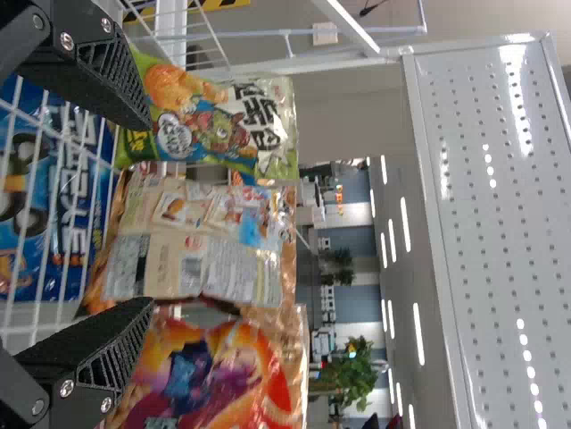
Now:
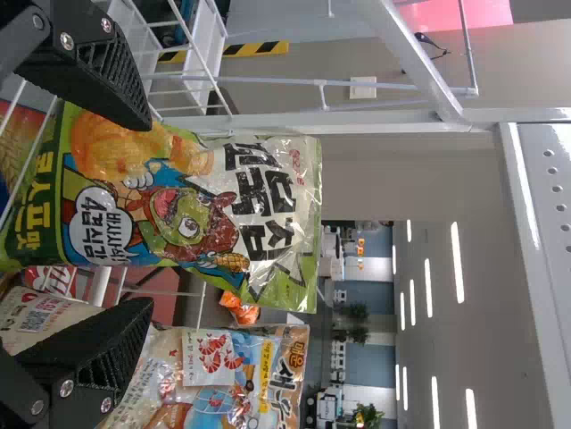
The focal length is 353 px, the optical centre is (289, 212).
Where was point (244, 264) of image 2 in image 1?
[255, 152]
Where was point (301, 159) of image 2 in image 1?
[280, 91]
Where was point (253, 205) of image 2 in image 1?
[255, 119]
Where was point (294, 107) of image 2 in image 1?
[264, 60]
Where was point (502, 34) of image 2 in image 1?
out of view
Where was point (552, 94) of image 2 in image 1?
[493, 27]
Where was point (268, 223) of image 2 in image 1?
[265, 129]
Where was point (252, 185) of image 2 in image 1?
[252, 108]
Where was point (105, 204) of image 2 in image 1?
[174, 122]
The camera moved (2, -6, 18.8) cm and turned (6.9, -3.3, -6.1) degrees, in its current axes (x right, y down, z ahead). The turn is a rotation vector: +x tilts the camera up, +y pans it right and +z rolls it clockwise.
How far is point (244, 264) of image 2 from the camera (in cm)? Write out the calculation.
In image 1: (255, 152)
Lens distortion: small
Corrected for the turn = (255, 152) rotated by (-6.9, 3.3, 6.1) degrees = (280, 193)
Shift in y = 193 - 264 = -71 px
Pixels from centre = 193 - 212 = -19 px
Depth = (focal length * move down - pixels from centre * move ahead) / shift = (353 * (-6) - (-19) * 18.8) / (-71) = (-2118 - (-357.2)) / (-71) = -1760.8 / (-71) = 24.8 cm
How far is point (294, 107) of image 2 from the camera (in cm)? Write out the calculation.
In image 1: (264, 60)
Lens distortion: small
Corrected for the turn = (264, 60) rotated by (-6.9, 3.3, 6.1) degrees = (298, 108)
Shift in x = 298 - 294 = 4 px, too small to triangulate
Estimated depth: about 149.7 cm
